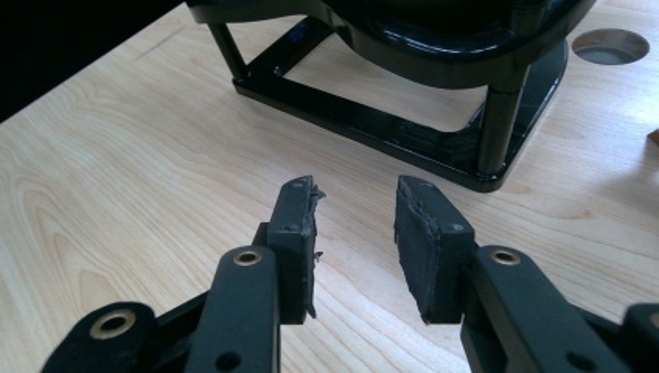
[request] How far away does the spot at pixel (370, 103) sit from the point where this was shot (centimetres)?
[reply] 29.2 centimetres
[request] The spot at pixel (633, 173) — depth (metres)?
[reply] 0.203 metres
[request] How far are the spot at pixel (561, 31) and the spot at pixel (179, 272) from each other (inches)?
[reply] 10.1 inches
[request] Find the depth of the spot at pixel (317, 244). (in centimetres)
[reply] 22.3 centimetres
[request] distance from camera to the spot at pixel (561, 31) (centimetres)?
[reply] 14.0 centimetres
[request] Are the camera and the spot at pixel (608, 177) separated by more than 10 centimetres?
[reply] Yes
